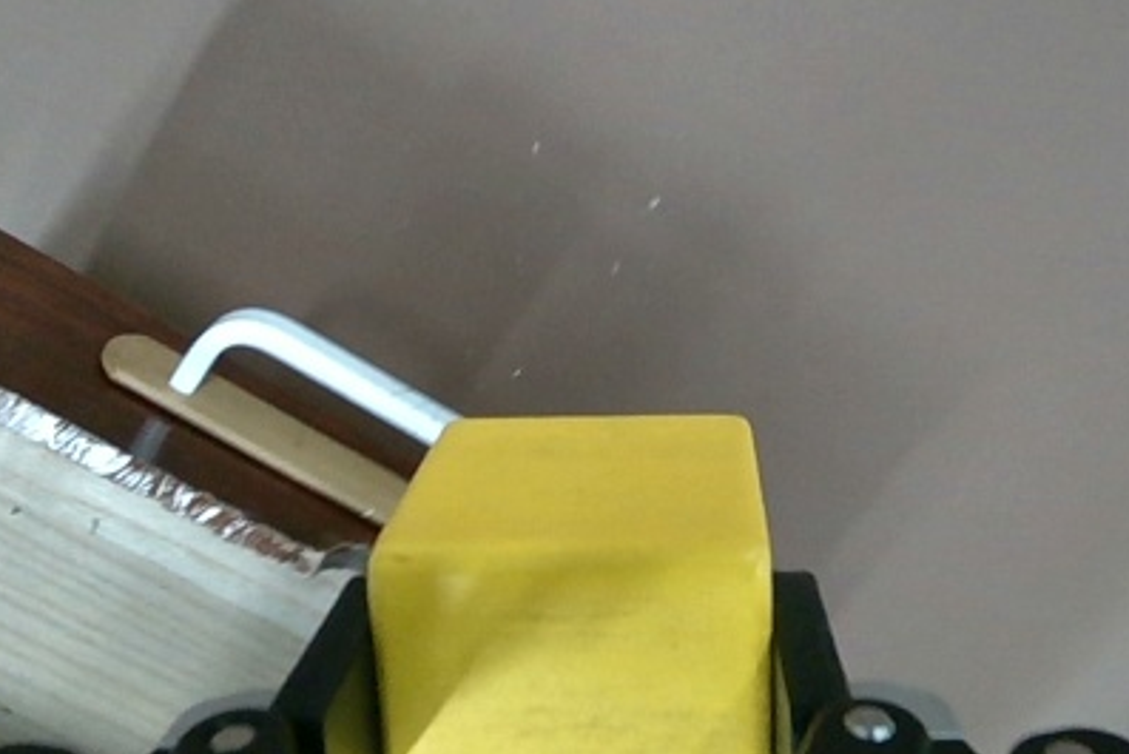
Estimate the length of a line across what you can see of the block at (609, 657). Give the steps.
Real size ≈ 5.1 cm
Edges: (377, 660), (772, 655)
Apparent size = √((772 − 377)² + (660 − 655)²) = 395 px
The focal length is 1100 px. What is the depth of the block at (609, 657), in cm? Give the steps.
Distance from the camera = focal length × real size / apparent size = 1100 × 5.1 / 395 = 14.2 cm
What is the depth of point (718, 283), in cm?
48.2
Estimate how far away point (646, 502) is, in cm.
15.1
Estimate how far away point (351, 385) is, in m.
0.322
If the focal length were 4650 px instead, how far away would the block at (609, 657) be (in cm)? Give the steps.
Distance from the camera = focal length × real size / apparent size = 4650 × 5.1 / 395 = 60.0 cm
